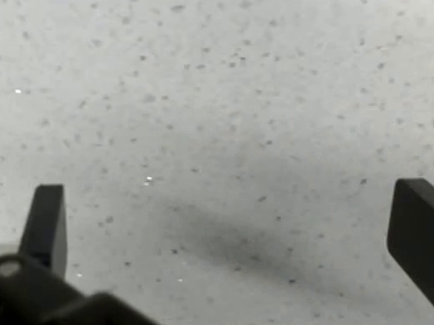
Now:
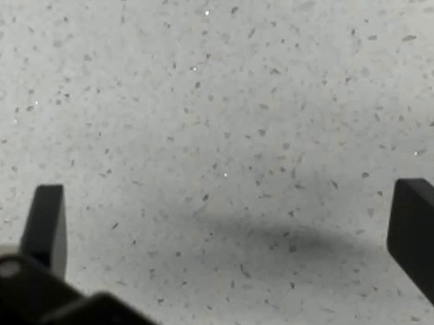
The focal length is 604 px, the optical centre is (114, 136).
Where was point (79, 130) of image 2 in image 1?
[248, 97]
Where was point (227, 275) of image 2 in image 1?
[369, 266]
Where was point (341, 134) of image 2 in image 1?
out of view
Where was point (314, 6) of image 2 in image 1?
out of view
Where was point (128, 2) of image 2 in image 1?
out of view
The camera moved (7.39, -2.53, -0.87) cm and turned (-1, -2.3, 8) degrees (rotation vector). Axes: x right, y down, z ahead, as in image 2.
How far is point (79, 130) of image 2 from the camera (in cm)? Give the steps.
In image 1: (248, 97)
Lens distortion: small
With the camera's turn undone = (248, 97) rotated by (1, 2.3, -8) degrees = (266, 66)
Disparity in x = 266 - 79 = 187 px
Pixels from centre = 266 - 114 = 152 px
Depth = (focal length * move right - pixels from centre * move ahead) / disparity = (604 * 7.39 - 152 * (-0.87)) / 187 = (4463.56 - (-132.24)) / 187 = 4595.8 / 187 = 24.6 cm
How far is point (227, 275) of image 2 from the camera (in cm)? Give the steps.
In image 1: (369, 266)
Lens distortion: small
With the camera's turn undone = (369, 266) rotated by (1, 2.3, -8) degrees = (412, 218)
Disparity in x = 412 - 227 = 185 px
Pixels from centre = 412 - 114 = 298 px
Depth = (focal length * move right - pixels from centre * move ahead) / disparity = (604 * 7.39 - 298 * (-0.87)) / 185 = (4463.56 - (-259.26)) / 185 = 4722.82 / 185 = 25.5 cm
